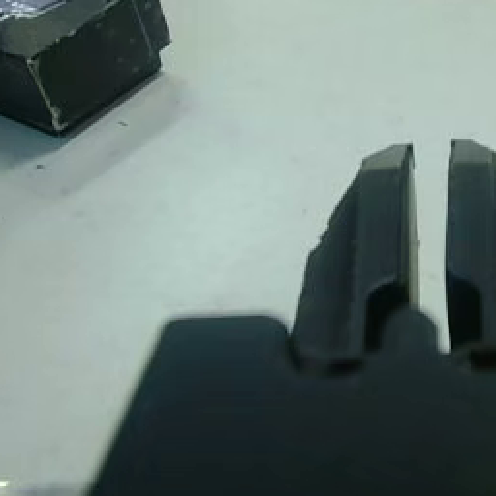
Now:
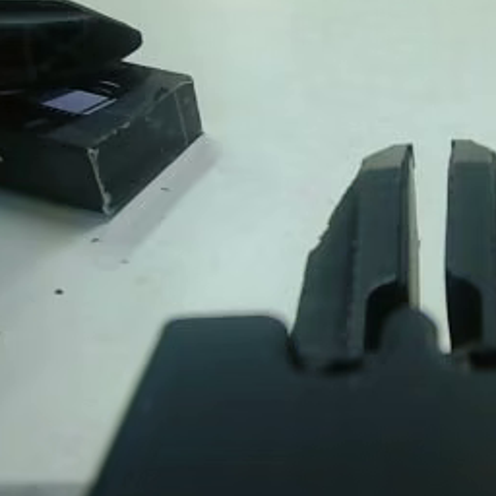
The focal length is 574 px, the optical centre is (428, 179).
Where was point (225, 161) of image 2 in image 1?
[193, 103]
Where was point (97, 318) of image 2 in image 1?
[28, 248]
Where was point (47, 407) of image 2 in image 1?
out of view
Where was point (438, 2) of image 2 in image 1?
out of view
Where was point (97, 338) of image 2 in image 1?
[23, 268]
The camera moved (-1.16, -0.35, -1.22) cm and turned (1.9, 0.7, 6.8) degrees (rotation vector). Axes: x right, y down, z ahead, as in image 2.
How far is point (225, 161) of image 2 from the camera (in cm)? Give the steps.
Match in image 1: (193, 103)
Lens distortion: small
Corrected for the turn = (193, 103) rotated by (-1.9, -0.7, -6.8) degrees = (179, 151)
Parallax in x = 179 - 225 = -46 px
Pixels from centre = 179 - 428 = -249 px
Depth = (focal length × move right - pixels from centre × move ahead) / parallax = (574 × (-1.16) - (-249) × (-1.22)) / (-46) = (-665.84 - 303.78) / (-46) = -969.62 / (-46) = 21.1 cm
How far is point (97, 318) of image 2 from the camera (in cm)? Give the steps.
Match in image 1: (28, 248)
Lens distortion: small
Corrected for the turn = (28, 248) rotated by (-1.9, -0.7, -6.8) degrees = (27, 316)
Parallax in x = 27 - 97 = -70 px
Pixels from centre = 27 - 428 = -401 px
Depth = (focal length × move right - pixels from centre × move ahead) / parallax = (574 × (-1.16) - (-401) × (-1.22)) / (-70) = (-665.84 - 489.22) / (-70) = -1155.06 / (-70) = 16.5 cm
